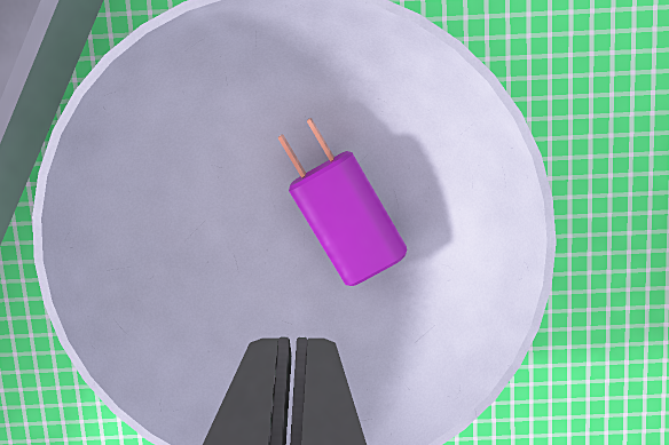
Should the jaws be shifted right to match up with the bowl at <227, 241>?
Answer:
no
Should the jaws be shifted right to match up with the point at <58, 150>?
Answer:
no
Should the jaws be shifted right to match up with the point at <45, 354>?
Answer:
no
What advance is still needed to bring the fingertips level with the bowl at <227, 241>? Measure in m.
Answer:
Roughly 0.126m.
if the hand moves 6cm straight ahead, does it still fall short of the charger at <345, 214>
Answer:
yes
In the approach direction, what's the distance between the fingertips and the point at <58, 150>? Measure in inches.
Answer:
About 4.5in, forward only.
